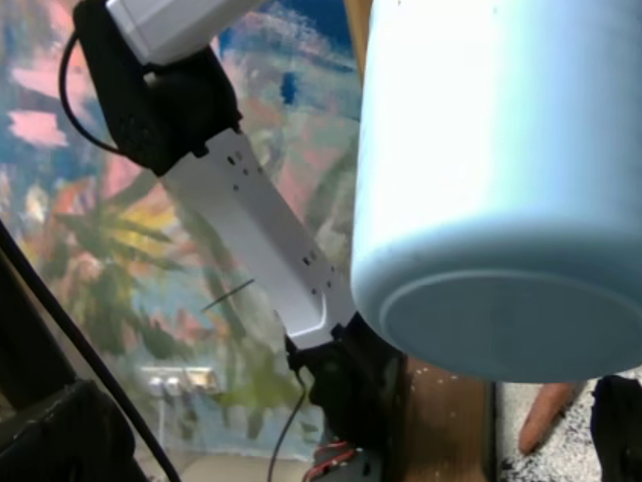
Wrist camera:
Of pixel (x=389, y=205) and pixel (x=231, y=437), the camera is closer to pixel (x=389, y=205).
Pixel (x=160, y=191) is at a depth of forty-five inches.
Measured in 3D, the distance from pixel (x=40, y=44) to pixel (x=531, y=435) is forty-four inches.
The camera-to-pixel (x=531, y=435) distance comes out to eighteen inches.
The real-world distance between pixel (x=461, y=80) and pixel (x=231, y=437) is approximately sixty-four inches.
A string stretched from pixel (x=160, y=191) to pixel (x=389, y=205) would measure forty-five inches.
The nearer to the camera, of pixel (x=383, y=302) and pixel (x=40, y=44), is pixel (x=383, y=302).
